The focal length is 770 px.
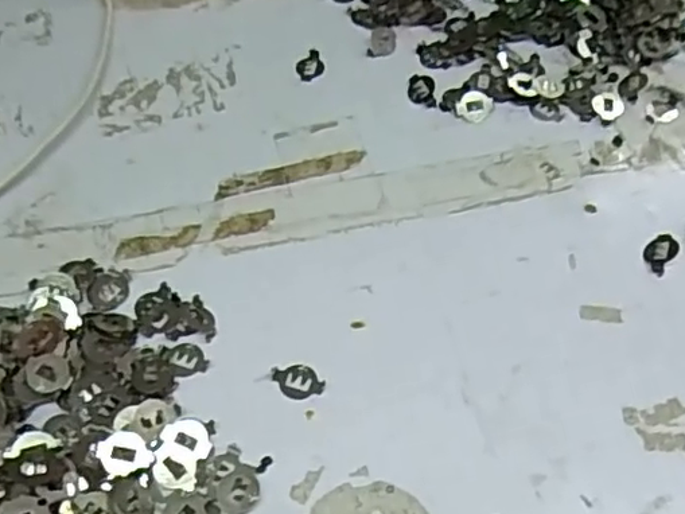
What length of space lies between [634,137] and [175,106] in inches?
9.93

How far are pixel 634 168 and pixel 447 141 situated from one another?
9.9cm

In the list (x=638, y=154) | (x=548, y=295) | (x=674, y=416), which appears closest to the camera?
(x=674, y=416)

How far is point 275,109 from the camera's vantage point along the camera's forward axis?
0.43 metres

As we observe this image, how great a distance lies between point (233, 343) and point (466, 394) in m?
0.10

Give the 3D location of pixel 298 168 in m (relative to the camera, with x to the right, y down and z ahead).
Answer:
(-0.023, -0.046, 0.402)

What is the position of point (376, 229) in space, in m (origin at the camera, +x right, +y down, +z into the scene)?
(0.017, -0.014, 0.380)

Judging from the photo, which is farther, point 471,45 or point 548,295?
point 471,45

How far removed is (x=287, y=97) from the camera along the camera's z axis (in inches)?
17.01

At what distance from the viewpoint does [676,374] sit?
1.102ft

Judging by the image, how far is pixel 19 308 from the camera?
341 mm

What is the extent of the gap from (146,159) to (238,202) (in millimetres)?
59

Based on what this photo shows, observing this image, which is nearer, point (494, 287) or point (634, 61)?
point (494, 287)

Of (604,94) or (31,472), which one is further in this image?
(604,94)

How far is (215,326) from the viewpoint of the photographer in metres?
0.35

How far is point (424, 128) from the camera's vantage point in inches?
16.44

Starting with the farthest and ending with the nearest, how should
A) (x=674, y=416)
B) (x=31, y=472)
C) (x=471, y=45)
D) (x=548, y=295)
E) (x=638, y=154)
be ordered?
(x=471, y=45) > (x=638, y=154) > (x=548, y=295) > (x=674, y=416) > (x=31, y=472)

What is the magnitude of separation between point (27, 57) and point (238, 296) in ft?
0.70

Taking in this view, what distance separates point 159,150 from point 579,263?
0.22 metres

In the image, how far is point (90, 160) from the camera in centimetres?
40.5

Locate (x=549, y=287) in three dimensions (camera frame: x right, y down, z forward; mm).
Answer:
(98, 14, 362)

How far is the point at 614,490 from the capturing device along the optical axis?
308 mm

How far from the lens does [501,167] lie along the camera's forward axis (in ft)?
1.32
